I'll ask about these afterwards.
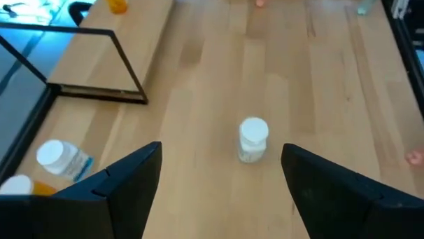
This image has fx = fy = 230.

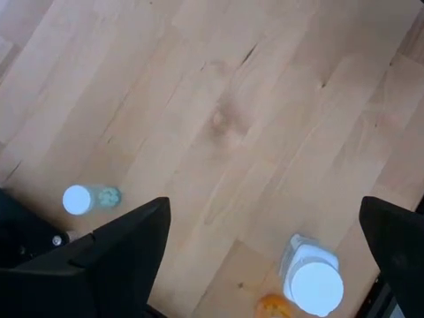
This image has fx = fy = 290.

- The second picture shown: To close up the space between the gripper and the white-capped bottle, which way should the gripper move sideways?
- Right.
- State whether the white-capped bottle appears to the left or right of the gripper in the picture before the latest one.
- Left.
